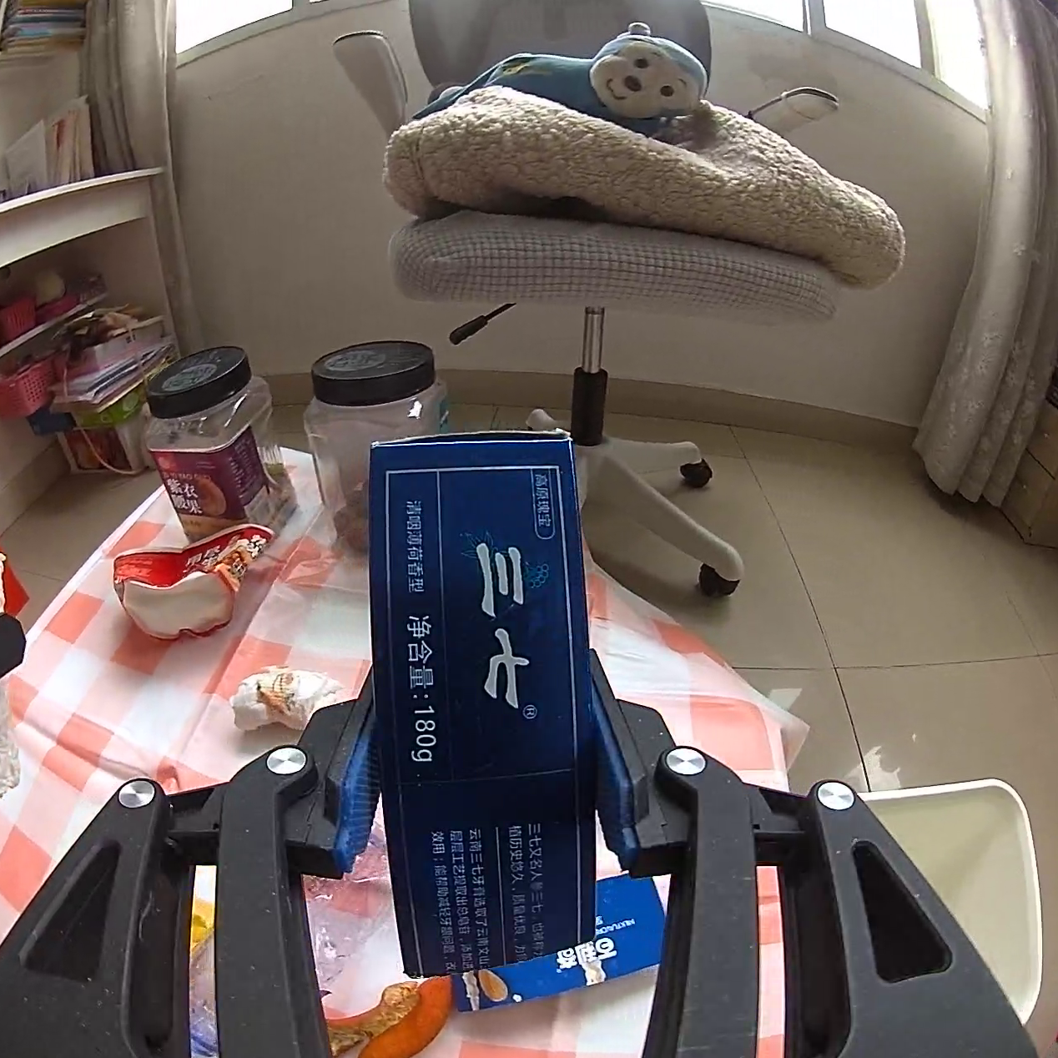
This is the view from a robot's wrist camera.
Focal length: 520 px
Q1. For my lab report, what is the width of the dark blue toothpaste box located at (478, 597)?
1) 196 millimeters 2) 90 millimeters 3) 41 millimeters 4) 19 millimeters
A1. 3)

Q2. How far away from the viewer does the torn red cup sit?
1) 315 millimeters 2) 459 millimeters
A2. 1)

